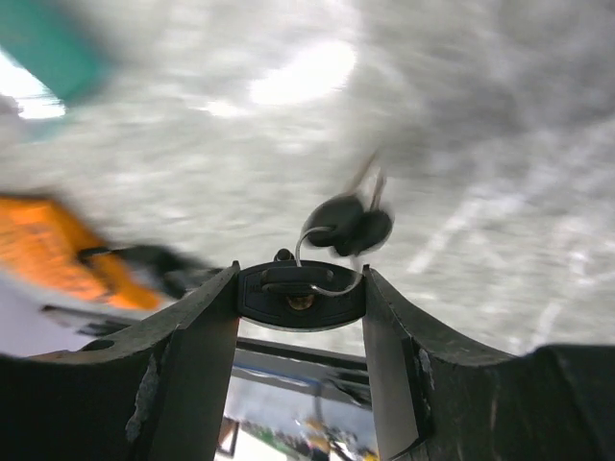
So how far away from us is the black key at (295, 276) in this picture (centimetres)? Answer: About 12.8 cm
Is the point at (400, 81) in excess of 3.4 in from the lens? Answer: Yes
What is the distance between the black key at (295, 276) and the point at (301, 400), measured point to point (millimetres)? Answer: About 535 mm
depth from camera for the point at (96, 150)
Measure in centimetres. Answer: About 25.6 cm
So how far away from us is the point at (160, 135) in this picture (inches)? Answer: About 8.6 in
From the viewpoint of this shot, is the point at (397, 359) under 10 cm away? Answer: Yes
